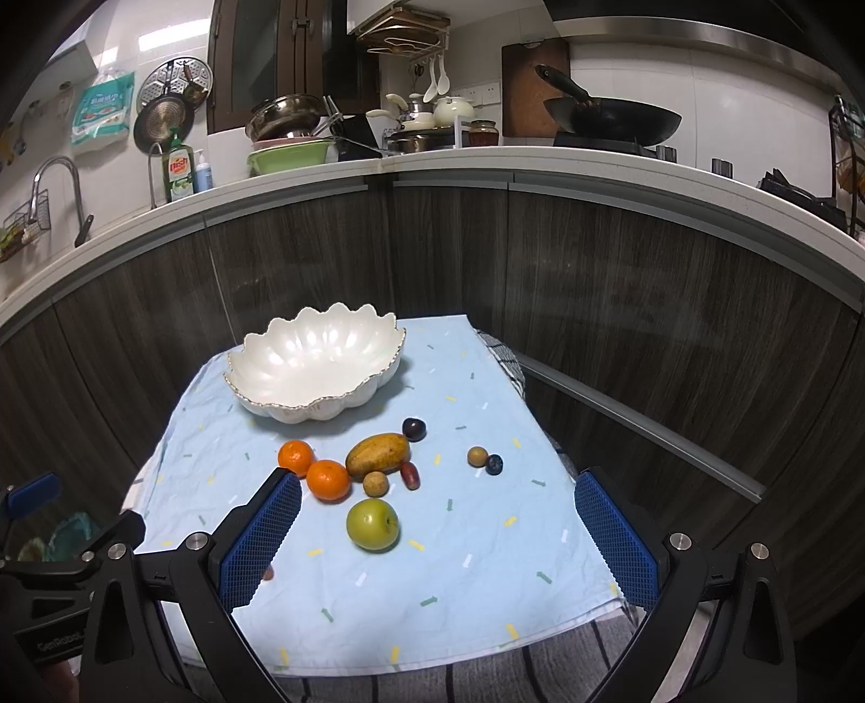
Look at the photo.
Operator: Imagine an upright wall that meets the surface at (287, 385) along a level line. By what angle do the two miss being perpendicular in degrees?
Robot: 3
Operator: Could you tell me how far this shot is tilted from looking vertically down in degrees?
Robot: 59
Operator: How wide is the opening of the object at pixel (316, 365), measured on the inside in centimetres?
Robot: 27
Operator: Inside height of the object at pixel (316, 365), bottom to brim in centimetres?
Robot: 6
